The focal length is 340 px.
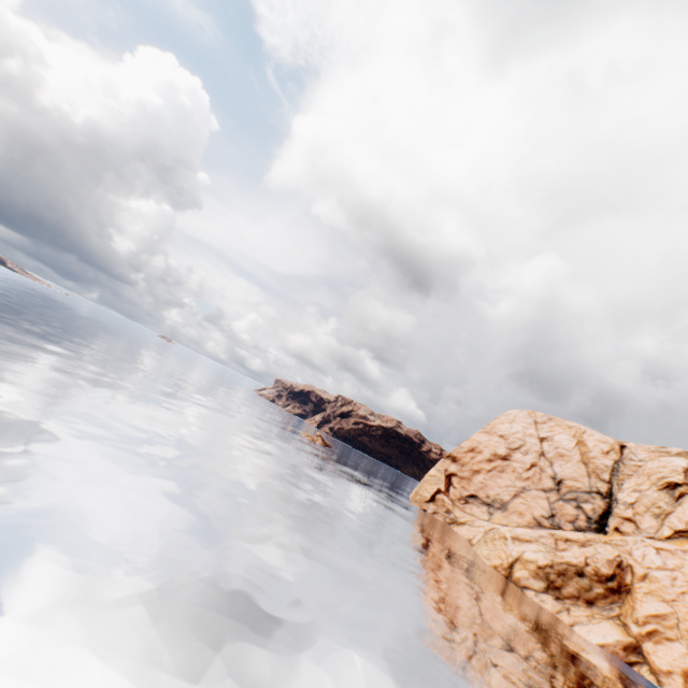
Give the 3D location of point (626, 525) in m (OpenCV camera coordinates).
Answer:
(36.48, 23.42, 44.47)

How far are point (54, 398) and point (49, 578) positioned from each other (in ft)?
66.7

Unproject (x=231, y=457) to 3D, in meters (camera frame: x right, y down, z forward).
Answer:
(-10.91, 11.01, 33.41)

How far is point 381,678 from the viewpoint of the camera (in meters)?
13.1

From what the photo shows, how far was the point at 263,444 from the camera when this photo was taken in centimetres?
4775

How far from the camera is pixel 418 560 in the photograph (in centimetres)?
2986

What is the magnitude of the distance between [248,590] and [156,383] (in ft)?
158

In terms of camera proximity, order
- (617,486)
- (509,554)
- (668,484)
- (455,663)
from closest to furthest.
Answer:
1. (455,663)
2. (509,554)
3. (668,484)
4. (617,486)

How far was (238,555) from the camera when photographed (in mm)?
16734

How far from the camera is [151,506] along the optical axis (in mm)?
17266

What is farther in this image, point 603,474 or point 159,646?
point 603,474

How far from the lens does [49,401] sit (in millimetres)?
24750

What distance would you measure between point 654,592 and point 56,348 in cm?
7148

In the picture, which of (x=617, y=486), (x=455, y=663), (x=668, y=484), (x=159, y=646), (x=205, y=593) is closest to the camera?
(x=159, y=646)

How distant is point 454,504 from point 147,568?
61.1 m

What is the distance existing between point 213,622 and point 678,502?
56.2 meters

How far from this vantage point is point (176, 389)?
5831 centimetres

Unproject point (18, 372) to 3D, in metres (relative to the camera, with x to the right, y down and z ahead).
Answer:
(-26.23, 2.30, 27.75)

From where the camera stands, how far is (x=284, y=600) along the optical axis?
15.0 m

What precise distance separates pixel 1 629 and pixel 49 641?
1112 mm

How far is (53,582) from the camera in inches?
407

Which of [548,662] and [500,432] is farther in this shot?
[500,432]

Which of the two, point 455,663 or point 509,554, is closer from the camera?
point 455,663
